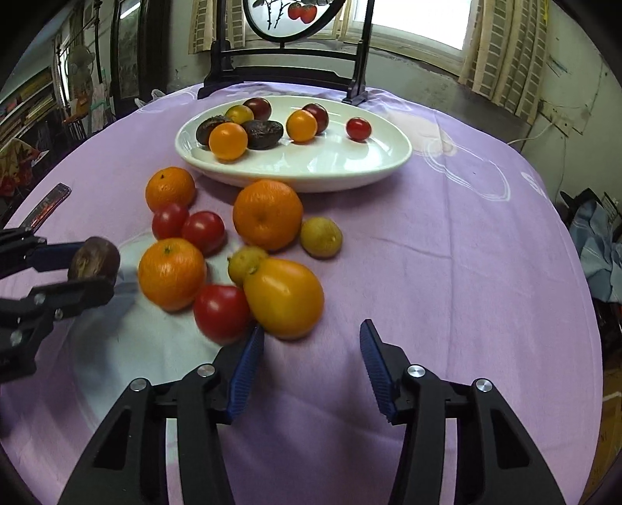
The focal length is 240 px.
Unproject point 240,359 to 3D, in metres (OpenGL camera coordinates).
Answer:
(-0.027, -0.036, -0.083)

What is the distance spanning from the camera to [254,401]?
4.03 inches

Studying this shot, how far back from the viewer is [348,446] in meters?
0.09

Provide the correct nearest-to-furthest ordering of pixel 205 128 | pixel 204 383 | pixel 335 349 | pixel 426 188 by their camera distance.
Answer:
pixel 204 383 → pixel 335 349 → pixel 205 128 → pixel 426 188

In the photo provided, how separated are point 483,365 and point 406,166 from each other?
22.2 cm

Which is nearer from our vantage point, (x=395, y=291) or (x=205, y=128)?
(x=395, y=291)

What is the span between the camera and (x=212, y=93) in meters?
0.42

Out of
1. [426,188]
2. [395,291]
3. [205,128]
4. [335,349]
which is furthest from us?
[426,188]

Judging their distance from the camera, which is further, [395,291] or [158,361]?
[395,291]

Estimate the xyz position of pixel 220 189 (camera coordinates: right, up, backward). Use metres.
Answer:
(-0.081, 0.066, -0.193)

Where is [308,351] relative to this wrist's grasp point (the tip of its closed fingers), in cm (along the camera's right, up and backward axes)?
(-0.3, -0.9, 0.8)

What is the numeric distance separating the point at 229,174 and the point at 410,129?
0.31 metres

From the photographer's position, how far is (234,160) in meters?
0.21

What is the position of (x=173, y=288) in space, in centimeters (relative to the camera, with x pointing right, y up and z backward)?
(-7.3, -1.3, -11.1)

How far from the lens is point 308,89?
1.366 ft

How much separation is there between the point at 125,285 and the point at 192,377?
11.2 centimetres

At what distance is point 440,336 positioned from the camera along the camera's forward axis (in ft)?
0.42

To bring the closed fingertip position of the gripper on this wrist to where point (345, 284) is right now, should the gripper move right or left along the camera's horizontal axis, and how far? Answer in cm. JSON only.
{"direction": "right", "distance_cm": 2.0}

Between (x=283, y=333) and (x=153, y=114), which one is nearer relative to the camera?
(x=283, y=333)

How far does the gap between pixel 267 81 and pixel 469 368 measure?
58.5 centimetres

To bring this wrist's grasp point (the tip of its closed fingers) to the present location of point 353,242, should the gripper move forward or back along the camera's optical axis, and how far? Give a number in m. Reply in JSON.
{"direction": "forward", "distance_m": 0.040}

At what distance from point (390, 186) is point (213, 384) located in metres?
0.22

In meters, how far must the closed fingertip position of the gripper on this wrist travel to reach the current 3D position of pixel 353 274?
0.05

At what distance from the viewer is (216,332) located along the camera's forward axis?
0.10 m

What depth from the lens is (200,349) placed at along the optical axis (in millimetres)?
115

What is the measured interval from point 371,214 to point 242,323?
136mm

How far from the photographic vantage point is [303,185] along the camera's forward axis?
0.16 m
